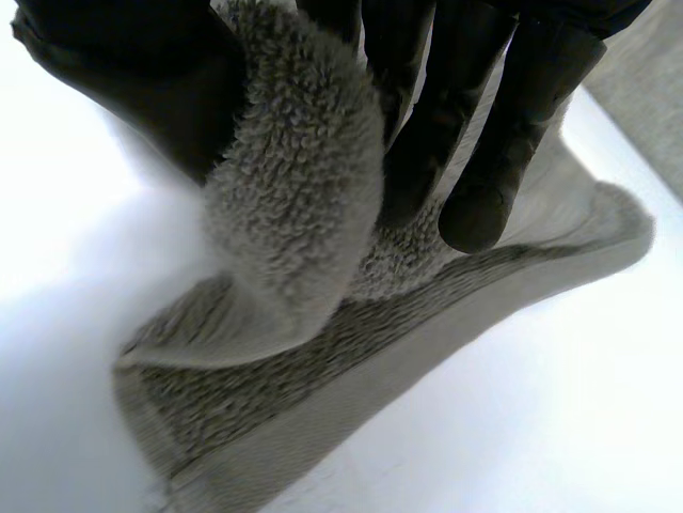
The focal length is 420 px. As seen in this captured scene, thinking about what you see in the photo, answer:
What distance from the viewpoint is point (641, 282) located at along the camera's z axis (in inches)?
14.63

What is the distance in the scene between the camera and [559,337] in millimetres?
313

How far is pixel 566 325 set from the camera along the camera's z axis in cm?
32.0

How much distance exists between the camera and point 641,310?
1.172 feet

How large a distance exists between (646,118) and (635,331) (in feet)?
0.991

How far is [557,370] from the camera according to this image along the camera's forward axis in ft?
0.989

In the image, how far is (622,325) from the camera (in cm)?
34.3

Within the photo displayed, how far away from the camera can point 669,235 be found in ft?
1.408

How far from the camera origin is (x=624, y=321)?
0.345 meters

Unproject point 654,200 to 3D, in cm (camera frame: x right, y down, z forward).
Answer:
(34.8, -5.8, 45.7)

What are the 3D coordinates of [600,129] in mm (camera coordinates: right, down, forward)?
(308, -144, 489)

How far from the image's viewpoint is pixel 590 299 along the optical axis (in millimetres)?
341

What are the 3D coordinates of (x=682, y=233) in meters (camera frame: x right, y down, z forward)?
(0.365, -0.021, 0.440)

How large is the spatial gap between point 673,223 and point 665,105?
0.147 meters

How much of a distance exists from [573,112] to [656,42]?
13.1 centimetres
